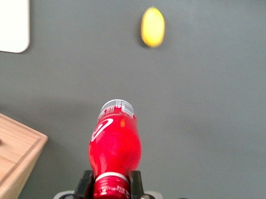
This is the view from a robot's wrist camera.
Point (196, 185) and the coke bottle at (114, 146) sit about 58.6 centimetres from each other.
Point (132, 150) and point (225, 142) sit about 54.1 centimetres from each other.
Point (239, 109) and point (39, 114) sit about 55.9 centimetres from each other.
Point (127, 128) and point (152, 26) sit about 35.8 centimetres from each other.
